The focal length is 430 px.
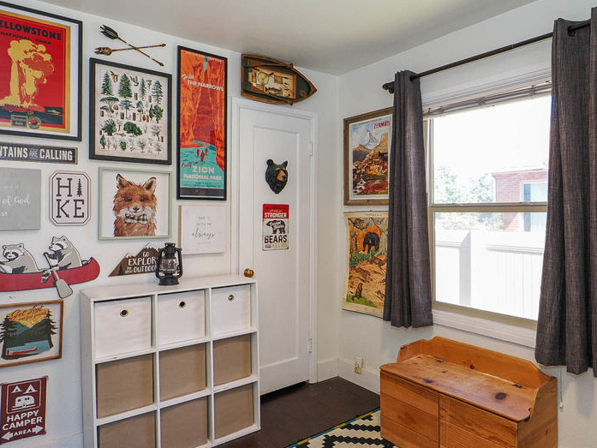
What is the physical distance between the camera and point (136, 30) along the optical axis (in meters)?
2.64

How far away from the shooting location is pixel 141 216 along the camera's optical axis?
2677 mm

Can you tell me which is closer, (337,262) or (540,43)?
(540,43)

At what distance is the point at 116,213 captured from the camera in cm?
259

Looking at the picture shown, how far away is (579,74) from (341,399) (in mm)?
2521

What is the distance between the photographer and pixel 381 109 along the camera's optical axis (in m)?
3.15

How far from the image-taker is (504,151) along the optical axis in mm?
2440

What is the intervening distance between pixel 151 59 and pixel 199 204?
948mm

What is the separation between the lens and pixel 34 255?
236 cm

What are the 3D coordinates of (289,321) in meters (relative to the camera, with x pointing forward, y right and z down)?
(3.35, -0.06, 0.74)

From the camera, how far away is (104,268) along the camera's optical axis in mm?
2564

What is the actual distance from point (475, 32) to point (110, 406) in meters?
2.92

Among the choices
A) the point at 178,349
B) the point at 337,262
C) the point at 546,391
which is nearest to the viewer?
the point at 546,391

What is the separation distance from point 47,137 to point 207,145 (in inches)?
36.0

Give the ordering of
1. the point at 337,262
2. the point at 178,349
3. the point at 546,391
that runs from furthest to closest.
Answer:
the point at 337,262, the point at 178,349, the point at 546,391

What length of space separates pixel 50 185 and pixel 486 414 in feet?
8.21

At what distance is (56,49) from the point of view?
2387 mm

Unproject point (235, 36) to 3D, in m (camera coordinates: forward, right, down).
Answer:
(2.76, -0.40, -1.21)

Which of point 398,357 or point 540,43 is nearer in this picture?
point 540,43

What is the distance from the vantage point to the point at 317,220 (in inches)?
136

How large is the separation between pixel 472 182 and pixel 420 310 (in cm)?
87

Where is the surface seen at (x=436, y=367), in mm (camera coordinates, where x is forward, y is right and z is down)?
(2576, 824, 853)
